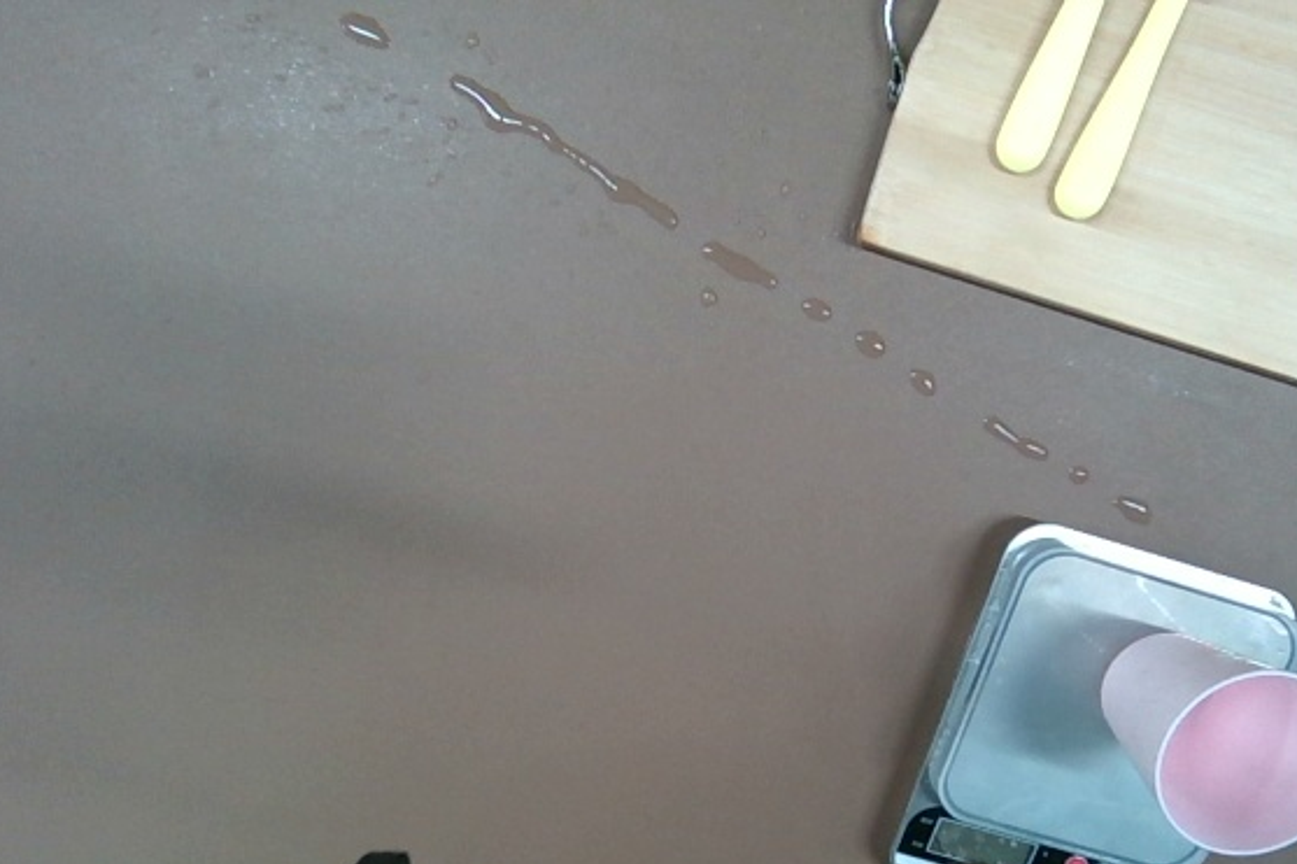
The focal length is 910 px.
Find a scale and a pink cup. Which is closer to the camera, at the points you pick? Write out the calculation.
Scale: pixel (1032, 792), depth ≈ 44.3 cm
Pink cup: pixel (1244, 746), depth ≈ 37.9 cm
Compare the depths: 37.9 < 44.3
Closer to the camera: pink cup
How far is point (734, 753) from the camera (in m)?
0.480
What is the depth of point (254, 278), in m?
0.428
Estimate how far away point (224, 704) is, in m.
0.483
